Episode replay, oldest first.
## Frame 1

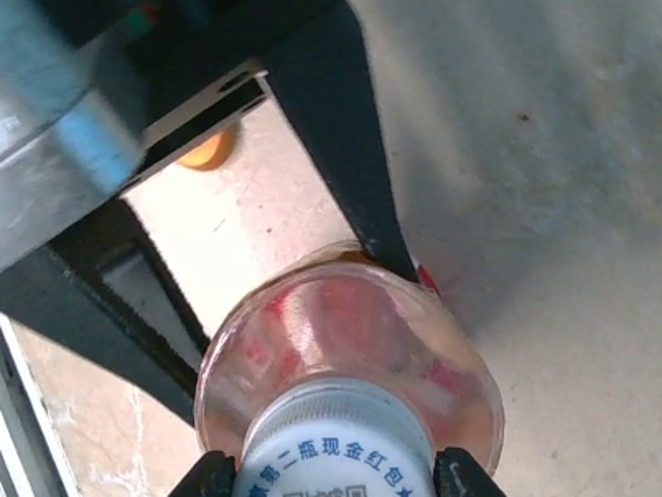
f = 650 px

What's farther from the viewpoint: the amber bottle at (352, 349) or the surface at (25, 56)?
The amber bottle at (352, 349).
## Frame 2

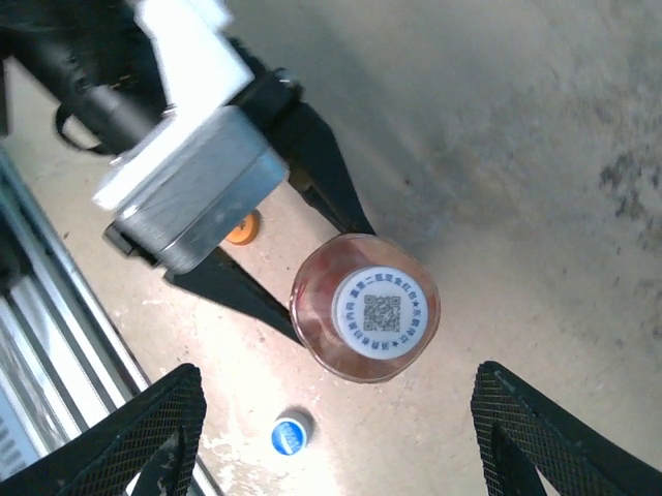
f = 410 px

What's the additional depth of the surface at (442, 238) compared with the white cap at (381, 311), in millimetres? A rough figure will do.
184 mm.
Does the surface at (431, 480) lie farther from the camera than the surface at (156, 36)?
Yes.
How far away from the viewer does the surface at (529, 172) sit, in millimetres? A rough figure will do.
308 mm.
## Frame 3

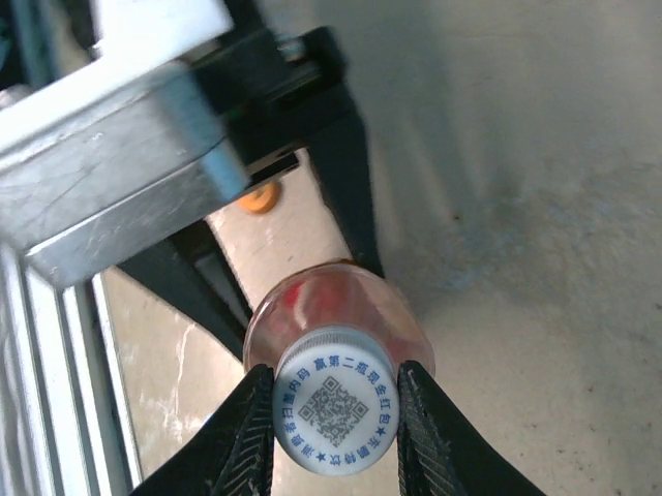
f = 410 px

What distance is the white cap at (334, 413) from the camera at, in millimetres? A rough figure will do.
88 mm.
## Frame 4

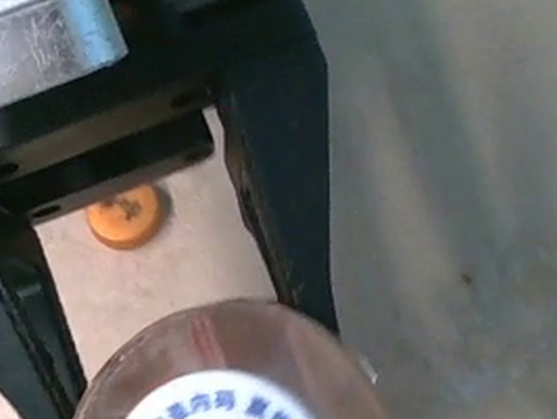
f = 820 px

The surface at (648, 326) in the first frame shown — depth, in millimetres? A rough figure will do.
247 mm.
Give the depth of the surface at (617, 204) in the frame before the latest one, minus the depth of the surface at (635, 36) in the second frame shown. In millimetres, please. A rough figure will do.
-55 mm.
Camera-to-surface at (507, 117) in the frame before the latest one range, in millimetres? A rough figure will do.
268 mm.
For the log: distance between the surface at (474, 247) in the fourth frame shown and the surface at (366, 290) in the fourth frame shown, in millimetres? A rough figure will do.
47 mm.
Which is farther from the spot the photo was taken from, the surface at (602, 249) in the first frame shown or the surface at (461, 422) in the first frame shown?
The surface at (602, 249) in the first frame shown.
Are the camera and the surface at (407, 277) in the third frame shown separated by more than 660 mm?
No.
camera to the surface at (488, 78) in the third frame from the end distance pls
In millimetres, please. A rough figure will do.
320 mm.
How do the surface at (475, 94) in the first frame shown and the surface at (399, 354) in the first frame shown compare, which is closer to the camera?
The surface at (399, 354) in the first frame shown.
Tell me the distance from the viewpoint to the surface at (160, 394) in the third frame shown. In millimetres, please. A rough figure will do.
296 mm.
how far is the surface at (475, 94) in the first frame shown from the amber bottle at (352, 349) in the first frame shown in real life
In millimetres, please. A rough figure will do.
167 mm.
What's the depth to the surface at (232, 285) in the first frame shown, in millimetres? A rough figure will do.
293 mm.
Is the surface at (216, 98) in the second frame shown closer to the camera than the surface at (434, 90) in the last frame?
Yes.
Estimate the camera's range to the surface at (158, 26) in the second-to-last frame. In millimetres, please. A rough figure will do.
65 mm.
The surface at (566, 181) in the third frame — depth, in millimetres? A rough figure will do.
259 mm.
